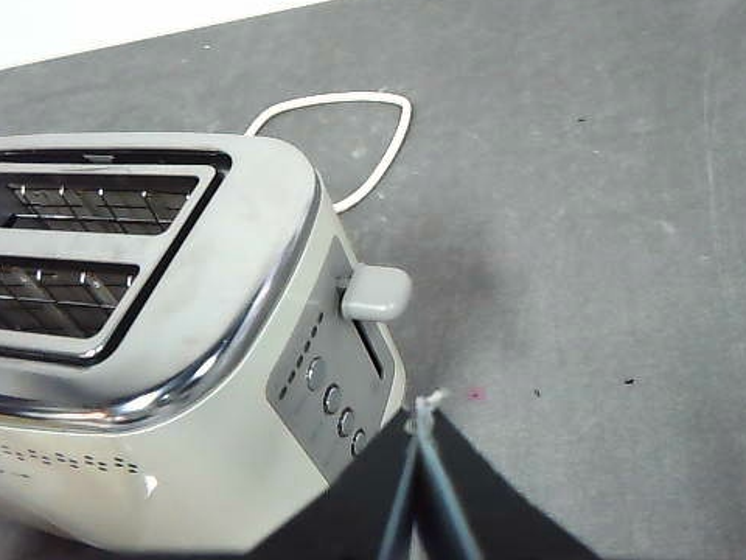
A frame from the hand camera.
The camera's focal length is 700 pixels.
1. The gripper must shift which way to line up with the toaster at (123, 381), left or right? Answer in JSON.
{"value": "left"}
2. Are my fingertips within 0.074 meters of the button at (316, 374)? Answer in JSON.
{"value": false}
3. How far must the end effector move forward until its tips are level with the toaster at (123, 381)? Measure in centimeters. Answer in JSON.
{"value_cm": 10.1}
